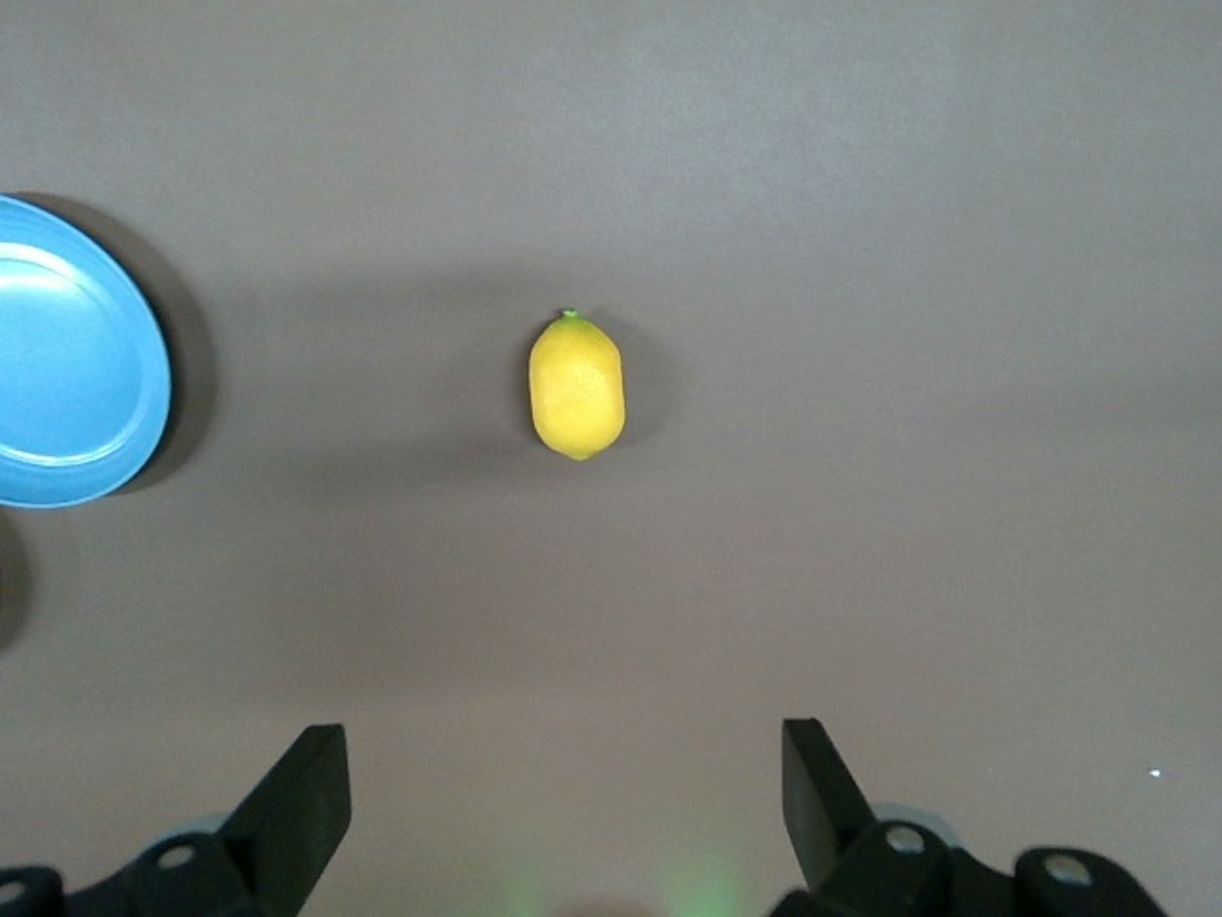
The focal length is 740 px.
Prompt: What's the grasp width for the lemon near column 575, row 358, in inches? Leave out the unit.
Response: 2.2

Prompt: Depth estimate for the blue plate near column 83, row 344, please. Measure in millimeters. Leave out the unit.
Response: 466

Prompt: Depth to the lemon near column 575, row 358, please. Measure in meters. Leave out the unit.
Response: 0.437

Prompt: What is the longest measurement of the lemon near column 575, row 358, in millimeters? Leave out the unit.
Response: 92

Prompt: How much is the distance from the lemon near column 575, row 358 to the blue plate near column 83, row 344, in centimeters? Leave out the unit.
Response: 31.7

